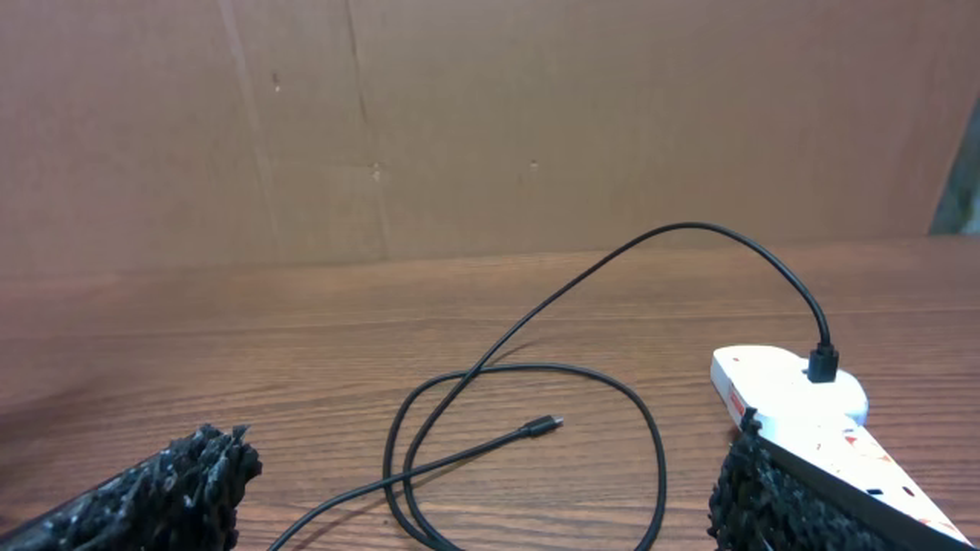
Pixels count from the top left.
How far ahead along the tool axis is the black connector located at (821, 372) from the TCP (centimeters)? Approx. 16.6 centimeters.
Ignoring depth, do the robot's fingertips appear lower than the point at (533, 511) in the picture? No.
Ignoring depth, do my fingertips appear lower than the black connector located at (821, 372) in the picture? Yes.
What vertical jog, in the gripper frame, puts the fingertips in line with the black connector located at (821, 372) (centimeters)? You'd move 10.0 centimeters down.
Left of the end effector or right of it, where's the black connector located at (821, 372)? Confirmed: right.
